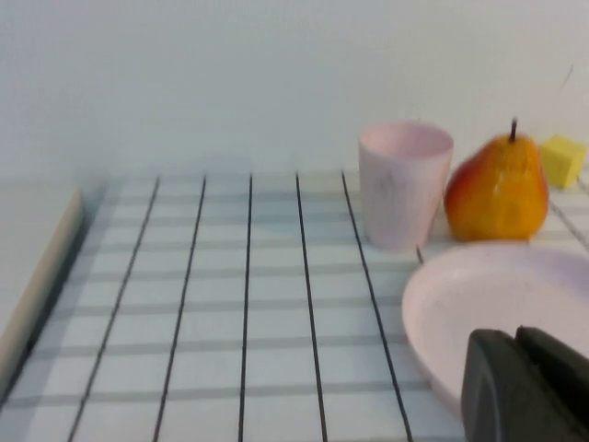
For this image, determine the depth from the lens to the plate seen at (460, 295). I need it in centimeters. 42.1
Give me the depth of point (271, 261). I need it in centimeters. 46.3
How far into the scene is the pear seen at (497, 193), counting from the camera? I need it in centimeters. 44.4
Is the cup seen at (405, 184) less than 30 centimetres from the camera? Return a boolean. false
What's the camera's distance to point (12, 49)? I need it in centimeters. 49.7
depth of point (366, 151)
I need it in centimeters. 45.2
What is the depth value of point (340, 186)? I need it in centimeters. 57.2
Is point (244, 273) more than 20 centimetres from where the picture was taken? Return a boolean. true
